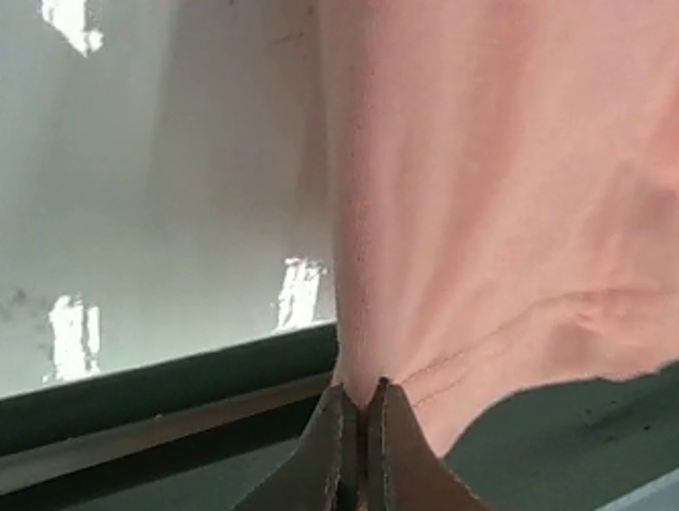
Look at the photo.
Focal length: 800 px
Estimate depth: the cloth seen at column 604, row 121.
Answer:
19.8 cm
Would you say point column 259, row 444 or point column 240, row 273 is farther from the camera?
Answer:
Point column 259, row 444
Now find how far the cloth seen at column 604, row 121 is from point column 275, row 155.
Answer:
8.7 cm
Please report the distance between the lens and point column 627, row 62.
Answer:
19.5 cm
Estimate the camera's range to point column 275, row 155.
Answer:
16.5 cm
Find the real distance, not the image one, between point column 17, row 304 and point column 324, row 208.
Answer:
6.7 cm
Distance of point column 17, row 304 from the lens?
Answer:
15.1 cm
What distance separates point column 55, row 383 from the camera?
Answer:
16.6 cm
